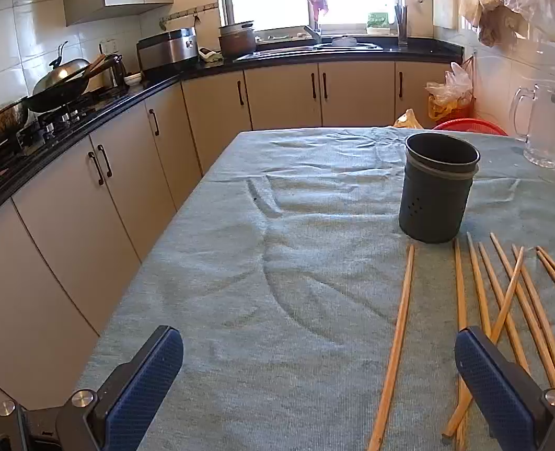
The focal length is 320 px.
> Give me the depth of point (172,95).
Approx. 148.2 centimetres
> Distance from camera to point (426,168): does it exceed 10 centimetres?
Yes
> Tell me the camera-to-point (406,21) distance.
Approx. 154.4 centimetres
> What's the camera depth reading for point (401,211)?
Approx. 35.0 centimetres
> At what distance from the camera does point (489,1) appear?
Approx. 67.5 centimetres
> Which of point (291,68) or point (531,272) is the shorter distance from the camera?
Point (531,272)
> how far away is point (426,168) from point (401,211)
Approx. 7.9 centimetres
